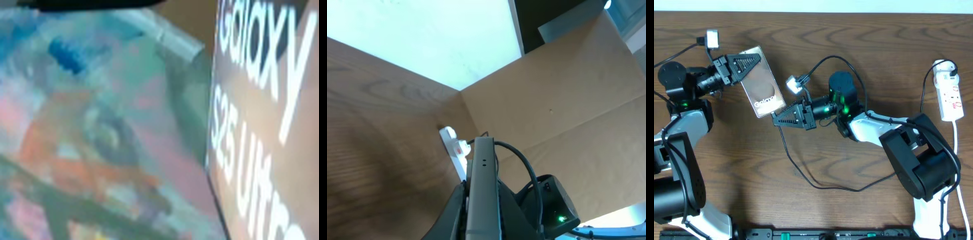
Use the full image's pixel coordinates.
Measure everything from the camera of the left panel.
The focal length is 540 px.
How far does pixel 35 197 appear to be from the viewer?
45.66 inches

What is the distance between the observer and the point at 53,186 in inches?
44.32

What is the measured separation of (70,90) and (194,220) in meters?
0.354

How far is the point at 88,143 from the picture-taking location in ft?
3.396

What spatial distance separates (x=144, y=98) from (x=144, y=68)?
5.8 centimetres

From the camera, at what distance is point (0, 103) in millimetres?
1033

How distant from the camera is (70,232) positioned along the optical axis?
1.201 metres

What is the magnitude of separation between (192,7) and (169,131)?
0.785 ft

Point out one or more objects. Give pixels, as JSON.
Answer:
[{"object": "phone", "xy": [288, 126]}]

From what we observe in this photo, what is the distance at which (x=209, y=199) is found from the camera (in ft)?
3.398

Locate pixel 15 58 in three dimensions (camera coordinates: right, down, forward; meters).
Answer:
(-0.236, -0.100, 0.968)

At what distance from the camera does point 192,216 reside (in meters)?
1.077

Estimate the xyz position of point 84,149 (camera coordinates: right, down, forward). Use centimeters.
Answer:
(-13.5, 5.8, 104.6)

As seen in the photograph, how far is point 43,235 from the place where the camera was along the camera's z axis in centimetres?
122.9
